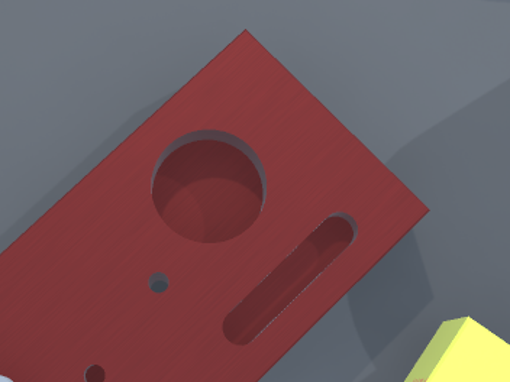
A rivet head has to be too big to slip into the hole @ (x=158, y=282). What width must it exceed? About 0.5 centimetres
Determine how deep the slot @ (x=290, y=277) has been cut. About 0.7 centimetres
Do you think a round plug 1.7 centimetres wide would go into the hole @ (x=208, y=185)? Yes
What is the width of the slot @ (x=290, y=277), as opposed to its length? About 0.9 centimetres
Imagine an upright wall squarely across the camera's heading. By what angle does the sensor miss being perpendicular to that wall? About 11 degrees
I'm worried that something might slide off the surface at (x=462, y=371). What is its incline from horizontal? About 0 degrees
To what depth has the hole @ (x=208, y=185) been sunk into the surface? About 1.2 centimetres
